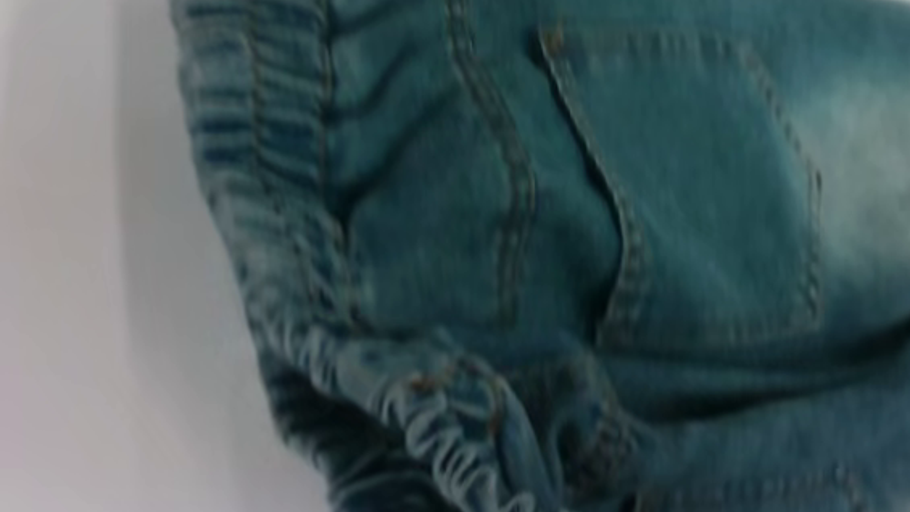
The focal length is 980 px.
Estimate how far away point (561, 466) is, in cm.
28.8
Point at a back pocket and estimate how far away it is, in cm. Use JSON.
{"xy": [674, 110], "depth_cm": 37.7}
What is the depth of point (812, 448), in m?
0.338
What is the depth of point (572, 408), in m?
0.297
